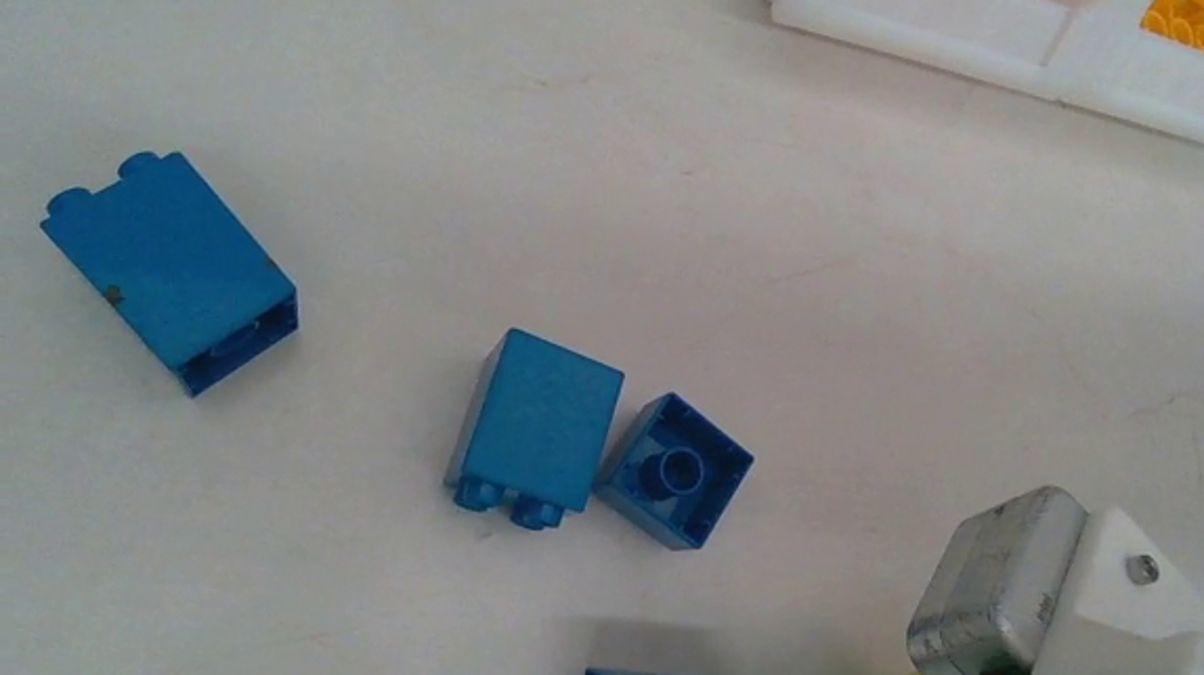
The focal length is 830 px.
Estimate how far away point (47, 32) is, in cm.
19.6
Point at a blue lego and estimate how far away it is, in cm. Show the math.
Position in the image: (156, 242)
Edges: (118, 311), (231, 214)
Apparent span = sqrt((231 - 118)^2 + (311 - 214)^2) = 149 px
Real span: about 3.1 cm
Depth = focal length * real span / apparent span = 830 * 3.1 / 149 = 17.3 cm
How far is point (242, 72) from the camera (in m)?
0.212
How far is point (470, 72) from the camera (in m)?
0.237
